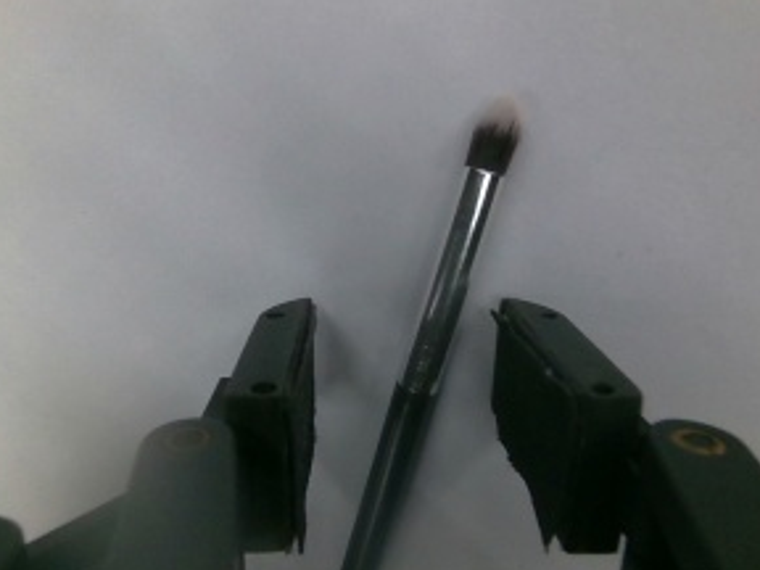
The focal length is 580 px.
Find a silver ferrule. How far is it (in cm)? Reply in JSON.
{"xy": [420, 376], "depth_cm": 10.5}
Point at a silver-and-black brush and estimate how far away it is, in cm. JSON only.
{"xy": [494, 143], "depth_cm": 9.6}
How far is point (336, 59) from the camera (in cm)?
9.9
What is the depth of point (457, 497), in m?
0.113
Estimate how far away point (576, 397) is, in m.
0.068
